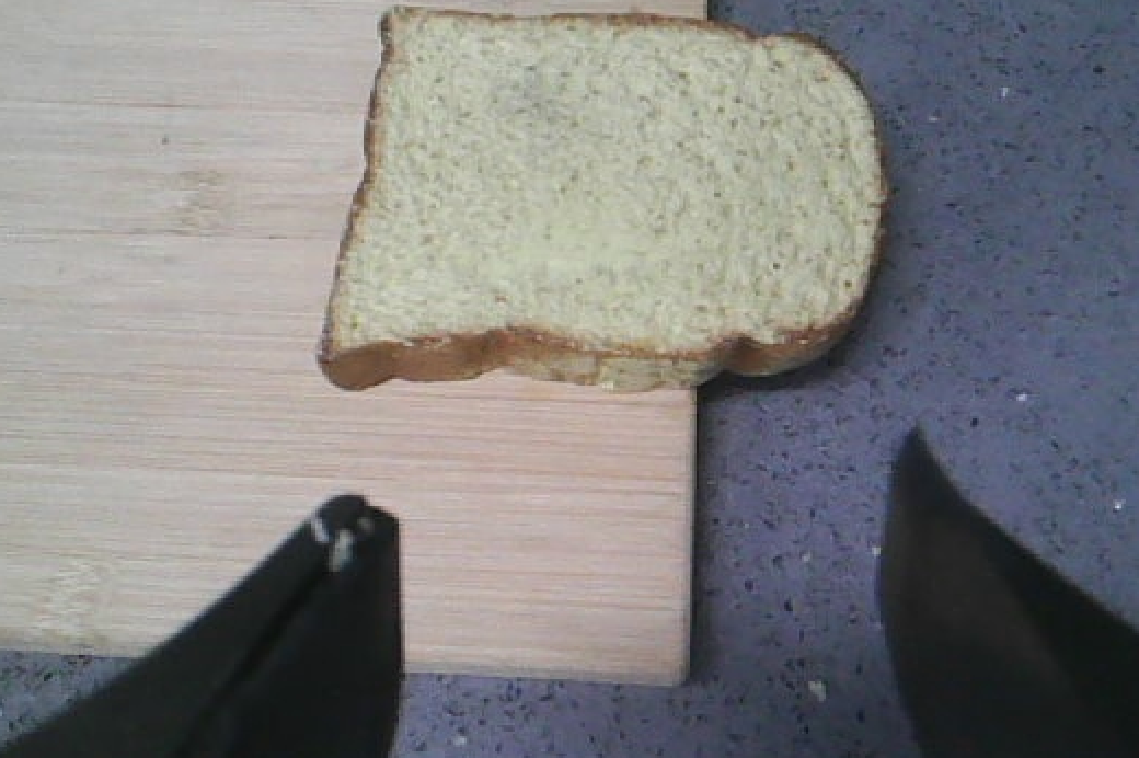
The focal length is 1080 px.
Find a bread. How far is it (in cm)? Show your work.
Pixel: (627, 202)
Edge pixels: (355, 197), (881, 212)
Apparent size = sqrt((881 - 355)^2 + (212 - 197)^2) = 526 px
Real size: about 13.9 cm
Distance = focal length * real size / apparent size = 1080 * 13.9 / 526 = 28.5 cm
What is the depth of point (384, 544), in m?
0.11
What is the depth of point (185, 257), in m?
0.30
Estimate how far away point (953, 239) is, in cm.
31.3
